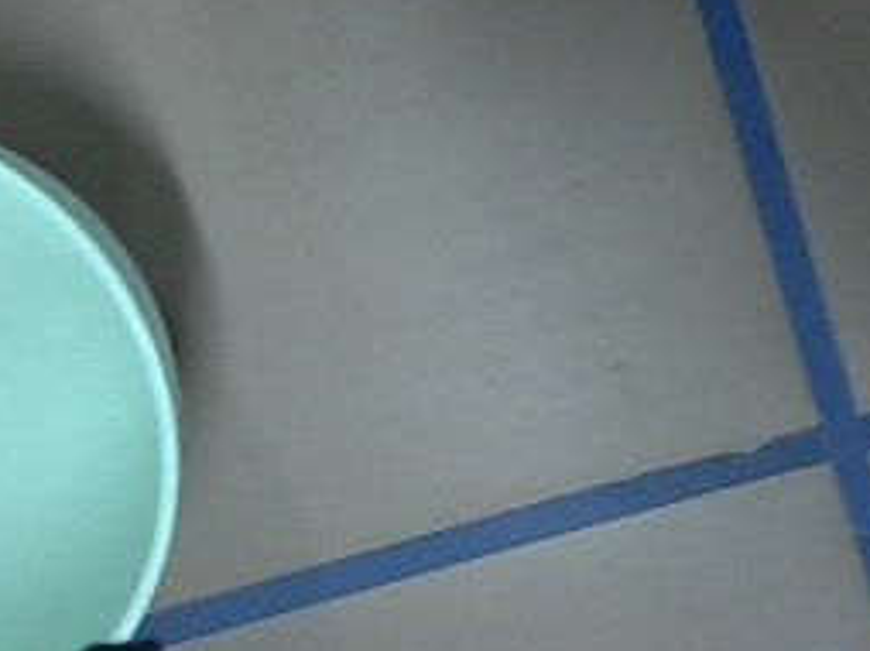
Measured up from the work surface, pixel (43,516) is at 0.6 in.
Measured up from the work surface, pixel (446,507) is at 0.0 in.
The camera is 15.3 in above the work surface.
